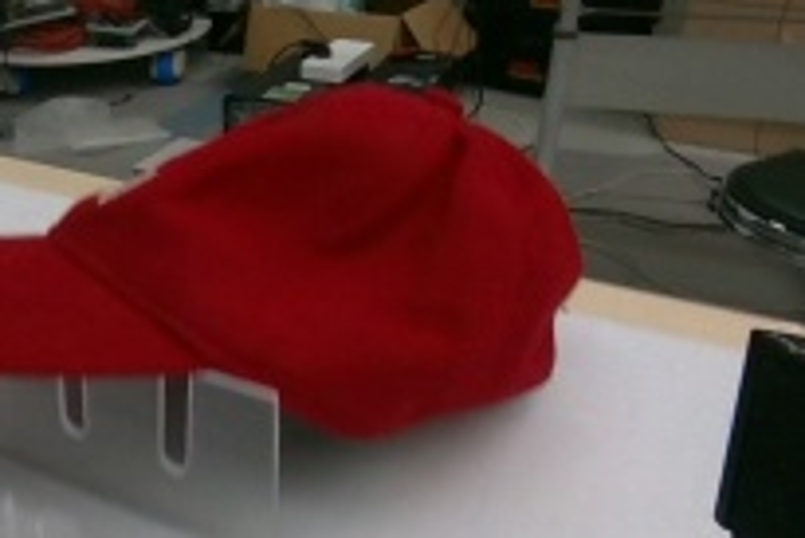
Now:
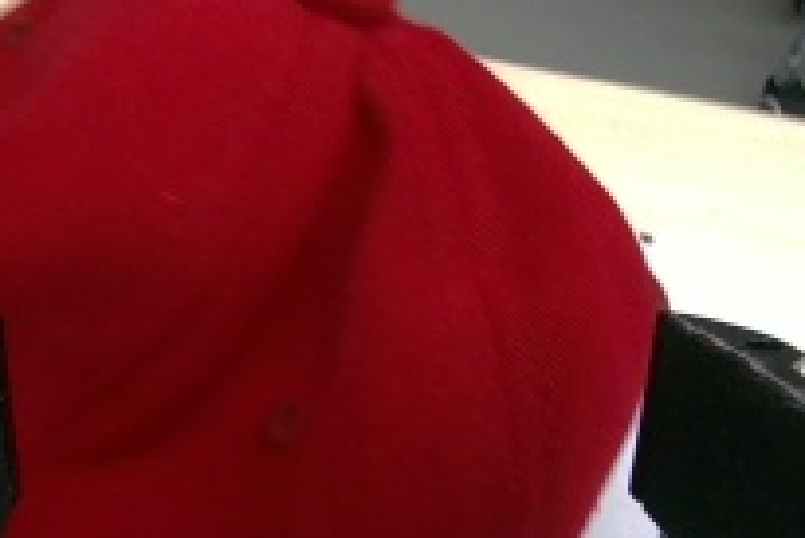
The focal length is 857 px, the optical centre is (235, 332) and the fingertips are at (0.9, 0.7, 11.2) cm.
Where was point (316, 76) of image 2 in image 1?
[437, 119]
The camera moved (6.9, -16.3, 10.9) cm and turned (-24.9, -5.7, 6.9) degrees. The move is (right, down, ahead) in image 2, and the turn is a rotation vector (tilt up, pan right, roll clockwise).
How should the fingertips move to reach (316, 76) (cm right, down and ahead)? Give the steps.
In image 1: (437, 119)
Lens distortion: small
With the camera's turn undone = (437, 119) rotated by (24.9, 5.7, -6.9) degrees = (534, -414)
Disparity in y = -414 - 76 = -490 px
Pixels from centre = -414 - 332 = -746 px
Depth = (focal length × move down - pixels from centre × move ahead) / disparity = (857 × (-16.3) - (-746) × 10.9) / (-490) = (-13969.1 - (-8131.4)) / (-490) = -5837.7 / (-490) = 11.9 cm
Right of the camera = (x - centre x) × depth / focal length = (316 - 235) × 11.9 / 857 = 1.1 cm
Down from the camera = (y - centre y) × depth / focal length = (76 - 332) × 11.9 / 857 = -3.6 cm
From the fingertips = (right, down, depth) - fingertips = (1.1, -3.6, 11.9) - (0.9, 0.7, 11.2) = (0.2, -4.3, 0.7) cm
Between the fingers? no
